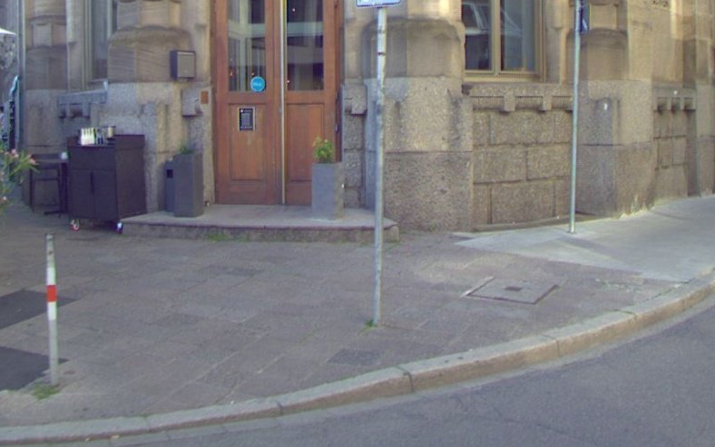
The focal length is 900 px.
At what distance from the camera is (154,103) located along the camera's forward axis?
34.8 feet

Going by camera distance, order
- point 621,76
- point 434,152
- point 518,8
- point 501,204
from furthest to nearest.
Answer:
1. point 518,8
2. point 621,76
3. point 501,204
4. point 434,152

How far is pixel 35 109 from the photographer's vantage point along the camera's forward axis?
43.5ft

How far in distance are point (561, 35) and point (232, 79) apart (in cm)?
453

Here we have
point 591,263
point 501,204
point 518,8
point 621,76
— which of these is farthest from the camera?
point 518,8

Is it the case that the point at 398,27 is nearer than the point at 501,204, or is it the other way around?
the point at 398,27

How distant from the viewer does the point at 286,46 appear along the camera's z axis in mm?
11071

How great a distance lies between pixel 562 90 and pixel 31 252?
23.0ft

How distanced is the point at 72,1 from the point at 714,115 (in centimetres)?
1063

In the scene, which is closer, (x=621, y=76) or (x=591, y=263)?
(x=591, y=263)

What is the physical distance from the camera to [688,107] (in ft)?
49.4

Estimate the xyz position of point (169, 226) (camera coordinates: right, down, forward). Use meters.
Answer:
(-2.10, 0.04, 9.98)

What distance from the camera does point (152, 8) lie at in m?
10.8

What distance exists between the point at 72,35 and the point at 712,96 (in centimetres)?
1046

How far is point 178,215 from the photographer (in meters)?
10.2

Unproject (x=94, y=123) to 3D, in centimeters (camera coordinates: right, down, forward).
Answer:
(-335, -120, 1114)

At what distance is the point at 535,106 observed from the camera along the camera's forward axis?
11.9m

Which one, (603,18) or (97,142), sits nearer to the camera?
(97,142)

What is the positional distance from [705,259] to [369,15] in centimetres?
444

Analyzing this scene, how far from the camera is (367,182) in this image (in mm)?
11015

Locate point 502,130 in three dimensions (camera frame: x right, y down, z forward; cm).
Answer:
(177, -113, 1156)

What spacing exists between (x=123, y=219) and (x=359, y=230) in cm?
276

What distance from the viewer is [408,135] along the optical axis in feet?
34.3
